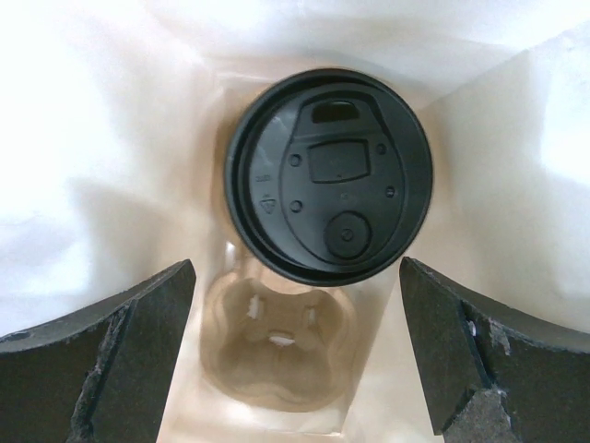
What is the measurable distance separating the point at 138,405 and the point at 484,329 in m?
0.091

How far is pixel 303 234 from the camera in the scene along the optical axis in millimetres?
141

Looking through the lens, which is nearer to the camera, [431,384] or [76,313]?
[76,313]

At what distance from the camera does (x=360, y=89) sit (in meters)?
0.138

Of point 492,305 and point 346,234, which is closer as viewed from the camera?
point 492,305

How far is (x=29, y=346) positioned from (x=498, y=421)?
0.094 meters

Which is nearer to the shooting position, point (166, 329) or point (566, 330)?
point (566, 330)

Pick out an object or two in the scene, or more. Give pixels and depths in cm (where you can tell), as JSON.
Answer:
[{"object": "takeout coffee", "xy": [330, 185], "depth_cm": 14.1}, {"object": "empty moulded socket", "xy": [277, 351]}]

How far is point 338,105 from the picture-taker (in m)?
0.140

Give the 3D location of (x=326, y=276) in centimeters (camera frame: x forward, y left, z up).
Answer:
(14.3, -1.0, -2.1)

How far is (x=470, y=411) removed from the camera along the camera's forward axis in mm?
89

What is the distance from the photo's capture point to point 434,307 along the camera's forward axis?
0.111m

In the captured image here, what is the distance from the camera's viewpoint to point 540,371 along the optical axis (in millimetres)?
63

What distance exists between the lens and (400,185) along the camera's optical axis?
142mm

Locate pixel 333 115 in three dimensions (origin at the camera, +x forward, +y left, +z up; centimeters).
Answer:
(14.0, -1.3, 4.1)

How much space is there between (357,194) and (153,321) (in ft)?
0.278

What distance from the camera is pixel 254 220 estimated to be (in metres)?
0.140
